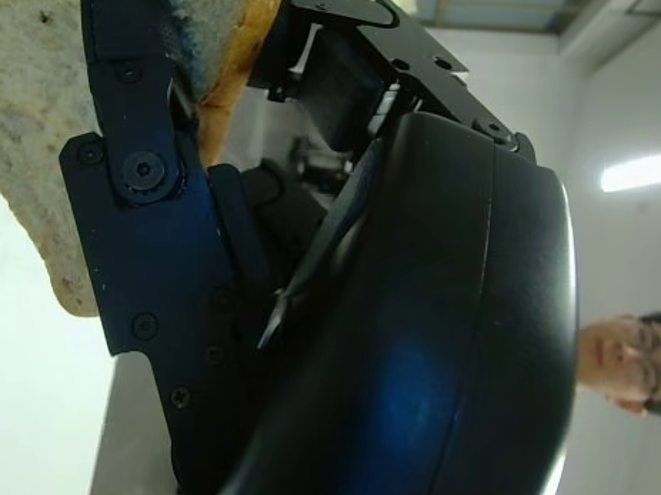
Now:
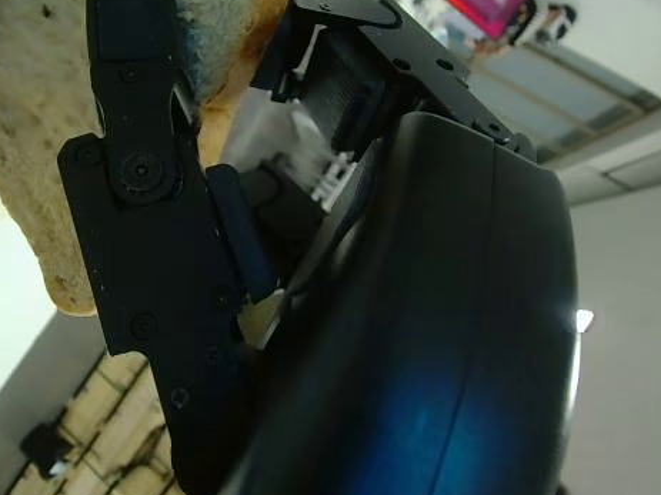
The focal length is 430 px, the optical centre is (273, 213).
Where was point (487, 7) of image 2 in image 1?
out of view
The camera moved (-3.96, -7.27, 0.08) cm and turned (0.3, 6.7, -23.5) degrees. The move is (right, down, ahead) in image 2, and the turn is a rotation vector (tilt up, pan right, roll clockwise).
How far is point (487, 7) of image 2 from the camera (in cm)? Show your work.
In image 1: out of view, so can't triangulate
Depth by eye ≈ 147.3 cm
